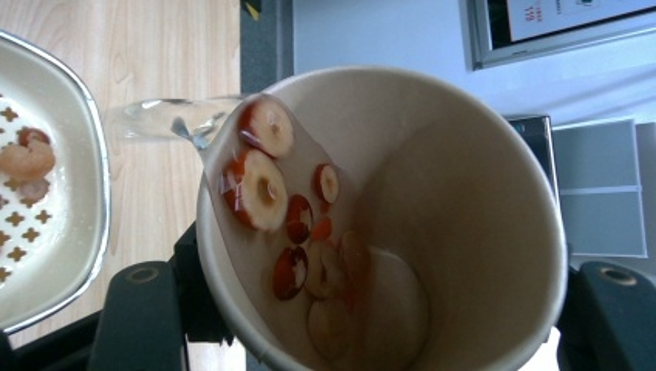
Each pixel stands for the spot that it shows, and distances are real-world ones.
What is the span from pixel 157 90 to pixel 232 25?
19.2 cm

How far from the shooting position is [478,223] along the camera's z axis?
0.301 feet

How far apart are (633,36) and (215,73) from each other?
135.7 cm

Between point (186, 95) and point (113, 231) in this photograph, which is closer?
point (113, 231)

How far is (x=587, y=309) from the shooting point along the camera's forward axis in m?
0.061

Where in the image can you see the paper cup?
[433,192]

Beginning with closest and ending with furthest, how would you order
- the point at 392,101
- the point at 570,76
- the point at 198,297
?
the point at 198,297, the point at 392,101, the point at 570,76

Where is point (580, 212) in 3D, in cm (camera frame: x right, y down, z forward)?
(131.3, 14.2, 172.4)

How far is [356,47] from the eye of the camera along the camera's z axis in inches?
61.45

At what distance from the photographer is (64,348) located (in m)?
0.062

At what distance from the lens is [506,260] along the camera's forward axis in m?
0.081

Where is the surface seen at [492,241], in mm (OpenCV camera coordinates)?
(43, 15, 87)

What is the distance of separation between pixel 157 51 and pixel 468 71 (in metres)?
1.244

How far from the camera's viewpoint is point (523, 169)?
79mm

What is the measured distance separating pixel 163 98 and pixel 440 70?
4.088ft

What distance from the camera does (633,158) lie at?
1.628 metres

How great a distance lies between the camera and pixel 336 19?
63.69 inches

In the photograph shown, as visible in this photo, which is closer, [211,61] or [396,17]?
[211,61]
